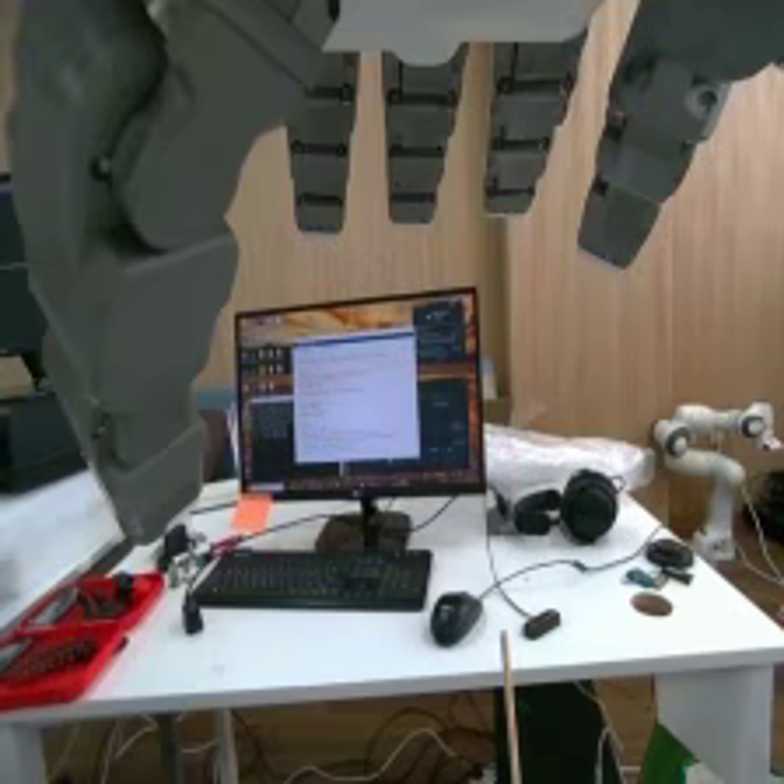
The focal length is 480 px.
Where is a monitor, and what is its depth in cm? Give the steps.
Pixel: (365, 400)
Endpoints: (238, 425), (480, 415)
Span in the image = sqrt((480 - 238)**2 + (425 - 415)**2) = 242 px
Actual span ~ 52.5 cm
Distance from the camera = focal length * actual span / span in the image = 480 * 52.5 / 242 = 104.1 cm
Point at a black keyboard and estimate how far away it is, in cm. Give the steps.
Pixel: (243, 579)
Endpoints: (204, 581), (428, 581)
Span in the image = 428 - 204 = 224 px
Actual span ~ 43.0 cm
Distance from the camera = focal length * actual span / span in the image = 480 * 43.0 / 224 = 92.1 cm
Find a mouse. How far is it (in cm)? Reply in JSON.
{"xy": [453, 617], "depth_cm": 72.0}
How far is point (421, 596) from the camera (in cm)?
80.7
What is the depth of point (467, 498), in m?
1.185
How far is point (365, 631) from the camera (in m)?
0.758
